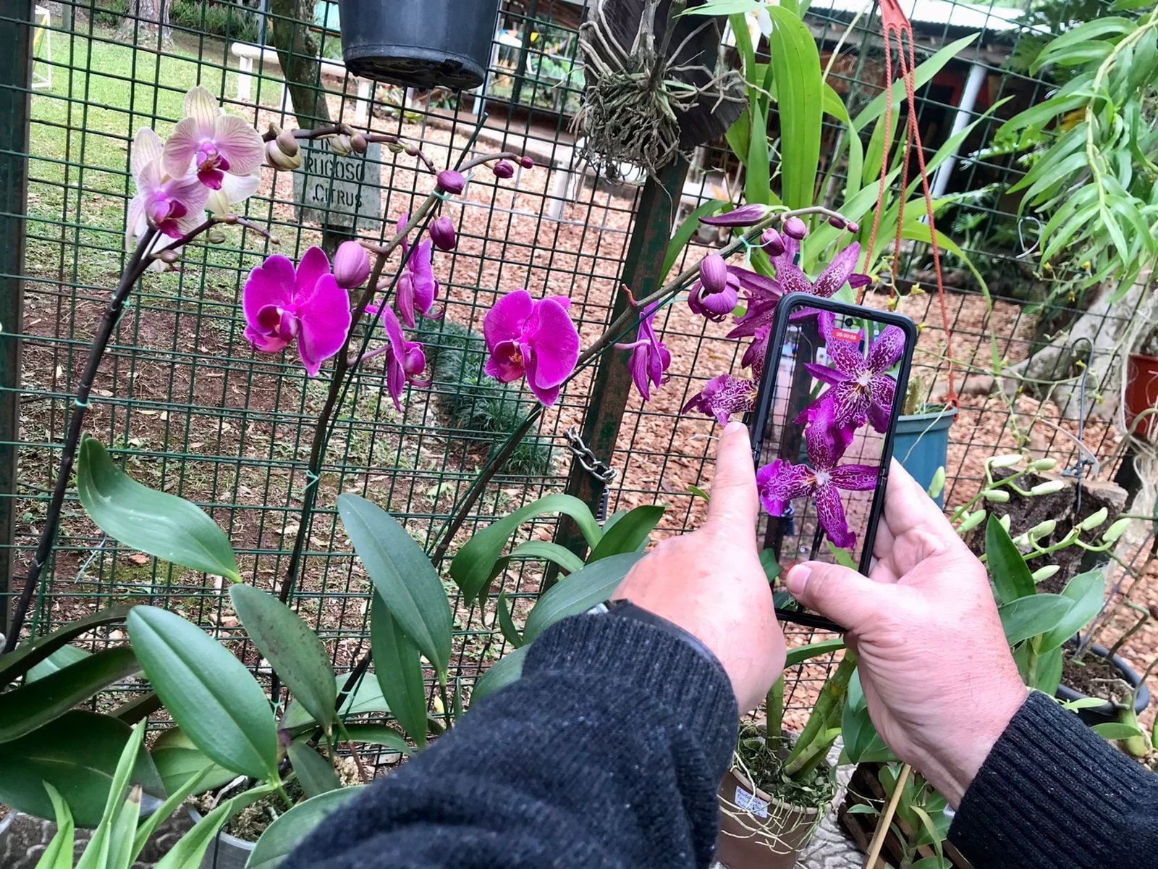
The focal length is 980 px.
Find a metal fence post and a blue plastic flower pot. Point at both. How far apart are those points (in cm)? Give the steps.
Metal fence post: at (616, 362), depth ≈ 94.1 cm
Blue plastic flower pot: at (923, 445), depth ≈ 93.8 cm
Gap across the image ≈ 30.4 cm
Depth gap = 94.1 − 93.8 = 0.3 cm
Total distance = √(gap across the image² + depth gap²) = √(30.4² + 0.3²) = 30.4 cm
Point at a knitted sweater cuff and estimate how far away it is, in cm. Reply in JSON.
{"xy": [648, 673], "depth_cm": 43.5}
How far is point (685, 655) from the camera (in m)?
0.448
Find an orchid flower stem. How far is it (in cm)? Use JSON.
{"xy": [584, 359], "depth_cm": 63.6}
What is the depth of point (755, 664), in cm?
48.8
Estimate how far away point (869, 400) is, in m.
0.599
